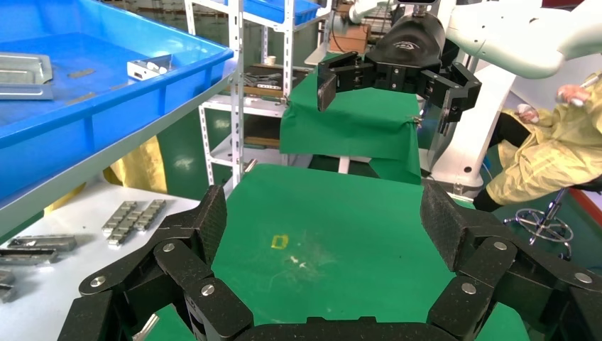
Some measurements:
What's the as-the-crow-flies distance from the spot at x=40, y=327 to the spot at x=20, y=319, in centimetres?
Around 3.8 cm, point to point.
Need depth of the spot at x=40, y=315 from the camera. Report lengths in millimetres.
Roughly 477 mm from the viewpoint.
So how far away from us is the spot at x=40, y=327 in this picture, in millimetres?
Its depth is about 462 mm.
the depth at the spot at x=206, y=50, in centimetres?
I'd say 52.5 cm.
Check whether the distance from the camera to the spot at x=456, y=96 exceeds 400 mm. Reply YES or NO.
NO
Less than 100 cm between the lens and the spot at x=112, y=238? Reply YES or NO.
YES
